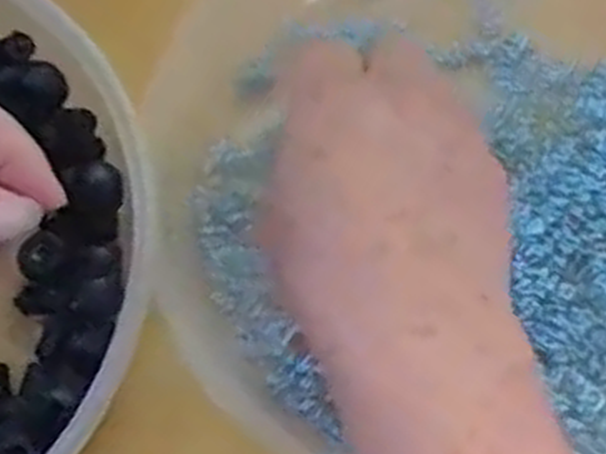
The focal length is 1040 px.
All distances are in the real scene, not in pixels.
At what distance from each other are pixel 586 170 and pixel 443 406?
143 millimetres

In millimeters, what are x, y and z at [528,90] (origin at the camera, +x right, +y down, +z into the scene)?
(82, -50, 375)

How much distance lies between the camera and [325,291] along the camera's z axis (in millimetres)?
282

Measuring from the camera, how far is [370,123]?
280 mm

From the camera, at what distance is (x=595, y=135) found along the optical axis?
0.368 m

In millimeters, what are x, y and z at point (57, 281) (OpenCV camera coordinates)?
(-81, 18, 355)

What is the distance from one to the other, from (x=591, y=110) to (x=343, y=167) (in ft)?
0.440

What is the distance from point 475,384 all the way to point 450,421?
12 mm

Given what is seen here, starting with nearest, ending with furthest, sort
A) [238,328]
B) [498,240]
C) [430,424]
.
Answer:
[430,424] → [498,240] → [238,328]

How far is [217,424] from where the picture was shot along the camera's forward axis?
0.340m

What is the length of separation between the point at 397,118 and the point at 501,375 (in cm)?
7.6

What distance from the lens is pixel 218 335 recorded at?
13.65 inches

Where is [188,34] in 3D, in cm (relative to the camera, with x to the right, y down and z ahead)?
(-3.8, -6.5, 35.8)

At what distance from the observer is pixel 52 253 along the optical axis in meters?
0.357

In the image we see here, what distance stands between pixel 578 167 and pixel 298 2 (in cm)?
11.8

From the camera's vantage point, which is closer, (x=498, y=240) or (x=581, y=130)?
(x=498, y=240)

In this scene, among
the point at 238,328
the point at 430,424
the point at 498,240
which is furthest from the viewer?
the point at 238,328

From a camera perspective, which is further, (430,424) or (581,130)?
(581,130)

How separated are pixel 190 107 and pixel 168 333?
3.45 inches

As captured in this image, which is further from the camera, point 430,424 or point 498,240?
point 498,240

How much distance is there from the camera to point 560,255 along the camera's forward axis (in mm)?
348

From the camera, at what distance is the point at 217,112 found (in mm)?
384

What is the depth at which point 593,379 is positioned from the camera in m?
0.332
